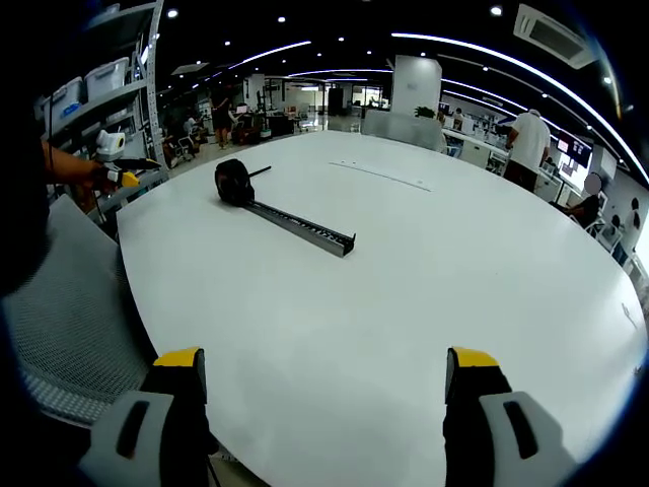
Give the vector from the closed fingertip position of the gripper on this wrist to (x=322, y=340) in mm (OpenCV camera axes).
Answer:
(-8, 22, 60)

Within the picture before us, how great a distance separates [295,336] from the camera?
188mm

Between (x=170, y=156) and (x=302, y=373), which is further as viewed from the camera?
(x=170, y=156)

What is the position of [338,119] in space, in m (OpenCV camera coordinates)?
(0.315, -3.611, 5.122)

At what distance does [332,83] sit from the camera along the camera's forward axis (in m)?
5.074

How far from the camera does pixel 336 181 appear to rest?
48.3cm

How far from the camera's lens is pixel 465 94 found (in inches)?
156.93

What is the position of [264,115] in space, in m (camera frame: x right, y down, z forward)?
(-1.417, -3.050, 4.001)

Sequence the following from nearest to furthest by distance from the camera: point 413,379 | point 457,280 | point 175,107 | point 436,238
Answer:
point 413,379
point 457,280
point 436,238
point 175,107

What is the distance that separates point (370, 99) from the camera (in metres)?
5.011

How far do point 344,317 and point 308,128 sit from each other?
18.114 ft

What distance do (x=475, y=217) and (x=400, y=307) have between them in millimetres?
325

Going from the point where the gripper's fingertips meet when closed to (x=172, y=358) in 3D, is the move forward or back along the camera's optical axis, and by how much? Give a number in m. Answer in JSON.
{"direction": "back", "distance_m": 0.059}

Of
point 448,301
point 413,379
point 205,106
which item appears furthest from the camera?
point 205,106

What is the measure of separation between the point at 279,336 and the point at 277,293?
53 mm

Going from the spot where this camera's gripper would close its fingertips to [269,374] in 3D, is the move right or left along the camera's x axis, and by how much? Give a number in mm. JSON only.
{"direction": "left", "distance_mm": 53}

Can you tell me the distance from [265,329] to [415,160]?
0.750 m

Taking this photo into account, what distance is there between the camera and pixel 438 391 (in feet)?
0.457

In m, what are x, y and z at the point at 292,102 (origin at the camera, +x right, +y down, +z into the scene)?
(-0.987, -4.239, 5.066)

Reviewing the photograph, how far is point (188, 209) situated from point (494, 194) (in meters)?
0.856

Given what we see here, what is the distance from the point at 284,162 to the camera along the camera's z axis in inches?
23.59

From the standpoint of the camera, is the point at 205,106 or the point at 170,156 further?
the point at 205,106

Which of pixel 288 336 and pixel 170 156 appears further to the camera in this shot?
pixel 170 156

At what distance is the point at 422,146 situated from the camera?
96.7 cm

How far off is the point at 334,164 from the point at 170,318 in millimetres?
548

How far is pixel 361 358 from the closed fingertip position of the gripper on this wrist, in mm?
64

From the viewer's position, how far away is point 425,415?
12.3 cm
